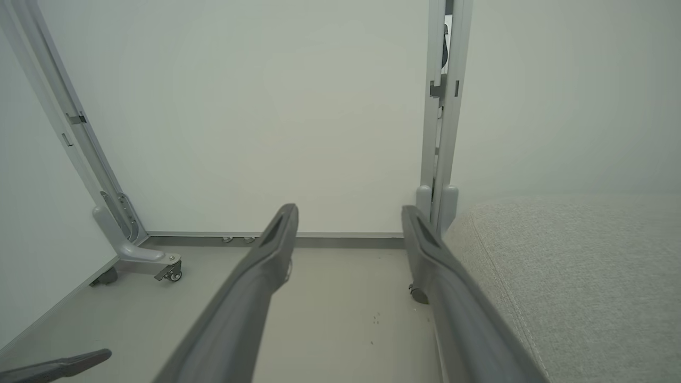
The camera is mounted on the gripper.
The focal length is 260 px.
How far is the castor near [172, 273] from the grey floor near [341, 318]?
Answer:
Roughly 57.8cm.
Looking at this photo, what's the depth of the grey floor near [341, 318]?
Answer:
68.7cm.
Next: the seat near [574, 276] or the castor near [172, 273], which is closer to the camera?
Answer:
The seat is closest.
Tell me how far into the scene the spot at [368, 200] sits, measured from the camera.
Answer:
80.1cm from the camera.
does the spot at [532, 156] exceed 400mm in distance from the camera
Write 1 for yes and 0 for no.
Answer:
1
